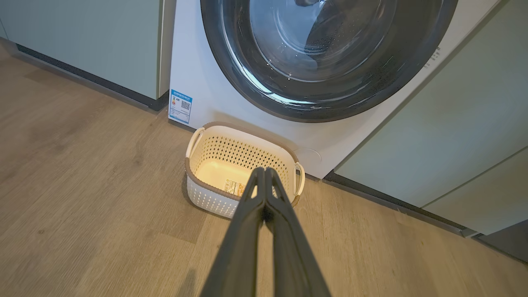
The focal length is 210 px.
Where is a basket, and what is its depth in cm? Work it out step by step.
Pixel: (228, 152)
Edges: (226, 217), (257, 136)
Size in pixels = √((257 − 226)² + (217 − 136)²) = 87 px
Real size ≈ 25.1 cm
Depth = focal length × real size / size in pixels = 210 × 25.1 / 87 = 60.6 cm
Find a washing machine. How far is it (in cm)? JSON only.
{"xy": [299, 69], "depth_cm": 51.2}
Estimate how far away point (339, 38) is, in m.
0.46
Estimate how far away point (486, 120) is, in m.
0.53
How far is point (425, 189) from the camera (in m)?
0.75
